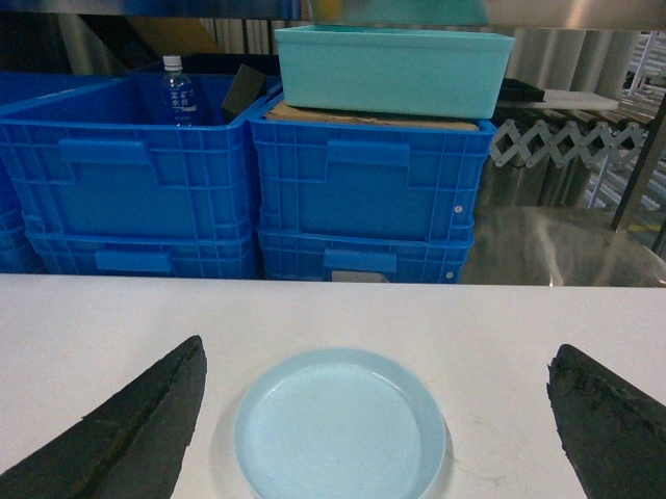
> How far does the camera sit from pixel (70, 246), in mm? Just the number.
586
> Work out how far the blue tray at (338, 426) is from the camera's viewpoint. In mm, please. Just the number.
383
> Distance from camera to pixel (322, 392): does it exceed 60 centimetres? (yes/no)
no
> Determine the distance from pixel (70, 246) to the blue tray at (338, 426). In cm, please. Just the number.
46.3
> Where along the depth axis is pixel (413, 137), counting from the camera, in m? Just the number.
0.526
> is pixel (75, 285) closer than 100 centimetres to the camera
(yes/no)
yes
